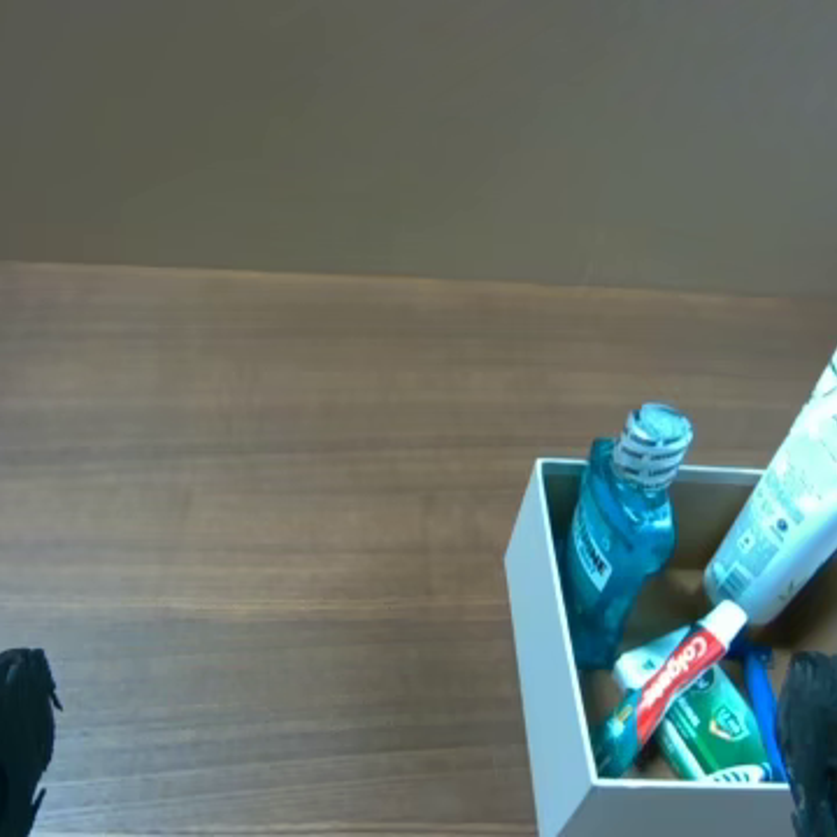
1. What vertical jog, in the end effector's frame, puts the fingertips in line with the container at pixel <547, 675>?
down 21.3 cm
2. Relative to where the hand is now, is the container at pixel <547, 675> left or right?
right
